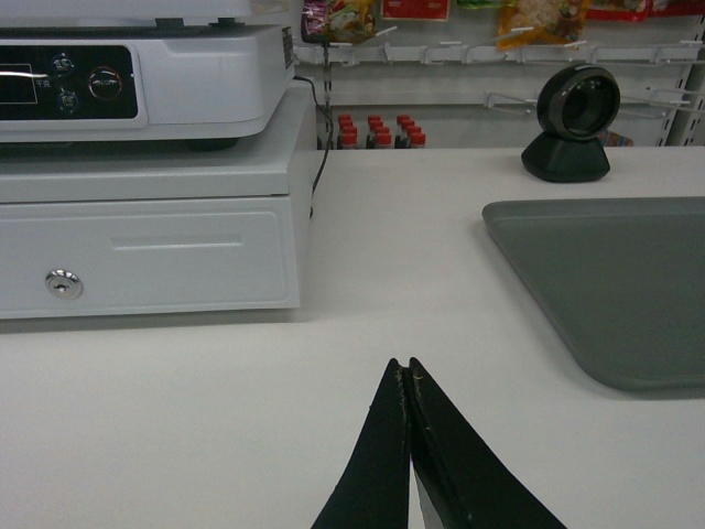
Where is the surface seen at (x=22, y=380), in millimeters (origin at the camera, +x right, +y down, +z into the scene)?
(-204, 67, 270)

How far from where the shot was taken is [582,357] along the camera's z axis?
27.4 centimetres

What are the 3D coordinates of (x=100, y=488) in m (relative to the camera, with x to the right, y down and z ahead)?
(-0.123, 0.105, 0.211)

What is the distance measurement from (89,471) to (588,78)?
0.608 meters

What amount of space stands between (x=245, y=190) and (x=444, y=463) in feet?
0.738

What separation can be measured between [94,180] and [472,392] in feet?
0.828

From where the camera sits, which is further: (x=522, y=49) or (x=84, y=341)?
(x=522, y=49)

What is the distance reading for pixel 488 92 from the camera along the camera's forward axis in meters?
1.132

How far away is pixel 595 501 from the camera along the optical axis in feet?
0.666

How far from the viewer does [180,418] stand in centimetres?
24.6

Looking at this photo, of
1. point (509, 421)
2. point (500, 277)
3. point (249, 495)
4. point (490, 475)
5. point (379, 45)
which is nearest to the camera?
point (490, 475)

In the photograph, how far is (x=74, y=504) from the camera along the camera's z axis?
0.205 meters

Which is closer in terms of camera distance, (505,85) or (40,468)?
(40,468)

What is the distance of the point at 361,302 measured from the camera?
1.130 feet

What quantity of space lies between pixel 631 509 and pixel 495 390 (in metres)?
0.086

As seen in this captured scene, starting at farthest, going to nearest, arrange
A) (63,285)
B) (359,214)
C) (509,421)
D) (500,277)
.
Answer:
(359,214) → (500,277) → (63,285) → (509,421)

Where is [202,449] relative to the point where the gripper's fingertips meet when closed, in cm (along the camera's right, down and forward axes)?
(-8.9, 7.0, 12.9)

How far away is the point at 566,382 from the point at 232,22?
0.995 ft

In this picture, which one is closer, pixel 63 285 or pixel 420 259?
pixel 63 285

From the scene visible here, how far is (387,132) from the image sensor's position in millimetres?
958

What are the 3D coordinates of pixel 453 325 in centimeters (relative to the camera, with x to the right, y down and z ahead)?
(6.9, 3.9, 31.9)

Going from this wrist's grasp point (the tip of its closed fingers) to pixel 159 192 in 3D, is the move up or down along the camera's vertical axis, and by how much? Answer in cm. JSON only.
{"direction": "up", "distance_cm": 6.9}

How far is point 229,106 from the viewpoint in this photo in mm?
250

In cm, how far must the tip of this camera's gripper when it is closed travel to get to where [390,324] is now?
22.1

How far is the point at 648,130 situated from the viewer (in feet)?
3.935

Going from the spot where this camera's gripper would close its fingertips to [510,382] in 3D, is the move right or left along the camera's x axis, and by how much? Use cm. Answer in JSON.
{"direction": "right", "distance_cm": 8.4}

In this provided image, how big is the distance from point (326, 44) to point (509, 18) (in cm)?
43.0
